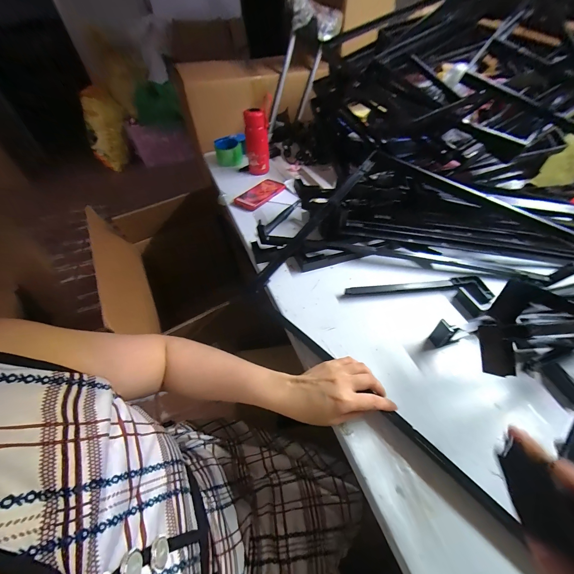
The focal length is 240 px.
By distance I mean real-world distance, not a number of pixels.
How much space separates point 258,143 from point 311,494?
3.061 feet

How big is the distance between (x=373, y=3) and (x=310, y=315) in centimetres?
125.0

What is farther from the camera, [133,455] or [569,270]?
[569,270]

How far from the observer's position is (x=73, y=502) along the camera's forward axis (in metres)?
0.168

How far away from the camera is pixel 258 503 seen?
0.446 m

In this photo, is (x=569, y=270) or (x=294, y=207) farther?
(x=294, y=207)

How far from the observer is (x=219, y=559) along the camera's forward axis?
1.072 ft

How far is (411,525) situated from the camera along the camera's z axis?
271mm

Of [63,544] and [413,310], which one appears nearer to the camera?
[63,544]

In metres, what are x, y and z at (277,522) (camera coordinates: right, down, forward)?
(-0.016, 0.402, 0.416)

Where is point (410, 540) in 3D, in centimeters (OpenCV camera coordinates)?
(13.4, 27.4, 26.4)

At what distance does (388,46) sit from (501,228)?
78.6 centimetres

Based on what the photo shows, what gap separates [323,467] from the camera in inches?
19.83

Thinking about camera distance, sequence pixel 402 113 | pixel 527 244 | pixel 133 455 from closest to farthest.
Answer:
pixel 133 455 < pixel 527 244 < pixel 402 113

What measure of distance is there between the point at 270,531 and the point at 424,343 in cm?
40.4

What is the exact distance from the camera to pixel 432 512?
0.276 m

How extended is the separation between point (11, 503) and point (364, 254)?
1.848 feet

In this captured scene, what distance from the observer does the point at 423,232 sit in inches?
21.66

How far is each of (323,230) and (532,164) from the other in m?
0.648

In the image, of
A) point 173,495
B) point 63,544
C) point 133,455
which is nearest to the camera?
point 63,544

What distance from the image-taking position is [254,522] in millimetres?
409

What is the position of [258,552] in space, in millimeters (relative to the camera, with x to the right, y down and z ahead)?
(-44, 412, 379)

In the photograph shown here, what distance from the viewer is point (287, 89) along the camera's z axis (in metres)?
1.008
